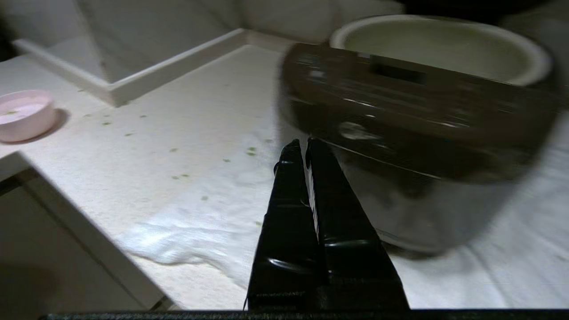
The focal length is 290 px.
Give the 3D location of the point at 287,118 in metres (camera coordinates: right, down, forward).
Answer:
(0.003, -0.041, 0.269)

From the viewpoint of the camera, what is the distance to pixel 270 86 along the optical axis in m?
0.641

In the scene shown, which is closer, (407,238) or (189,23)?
(407,238)

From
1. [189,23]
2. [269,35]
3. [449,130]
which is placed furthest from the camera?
[269,35]

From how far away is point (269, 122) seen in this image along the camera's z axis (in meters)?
0.537

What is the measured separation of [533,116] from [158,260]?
0.384 metres

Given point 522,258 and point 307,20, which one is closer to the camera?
point 522,258

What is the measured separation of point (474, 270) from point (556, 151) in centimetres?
26.5

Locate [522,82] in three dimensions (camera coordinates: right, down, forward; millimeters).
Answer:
(233, -79, 275)

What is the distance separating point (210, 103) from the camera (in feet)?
1.967

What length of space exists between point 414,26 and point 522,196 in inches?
11.21

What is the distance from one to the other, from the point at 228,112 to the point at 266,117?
0.265 feet

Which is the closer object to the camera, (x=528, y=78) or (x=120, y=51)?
(x=528, y=78)

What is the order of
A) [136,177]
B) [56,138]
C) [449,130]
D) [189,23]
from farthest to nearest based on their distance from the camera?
1. [189,23]
2. [56,138]
3. [136,177]
4. [449,130]

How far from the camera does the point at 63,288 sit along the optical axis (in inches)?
27.49

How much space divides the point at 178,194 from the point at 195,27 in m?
0.479

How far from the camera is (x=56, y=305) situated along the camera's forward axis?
700 millimetres

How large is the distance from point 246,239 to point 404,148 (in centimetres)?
21.9

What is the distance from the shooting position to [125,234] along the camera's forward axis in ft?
1.216

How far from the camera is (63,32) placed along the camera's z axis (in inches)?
22.17

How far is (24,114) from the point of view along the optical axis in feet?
1.771

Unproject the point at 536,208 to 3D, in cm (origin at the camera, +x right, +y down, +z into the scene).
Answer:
(31.7, 5.8, 35.3)

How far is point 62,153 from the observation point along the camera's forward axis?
0.492 m
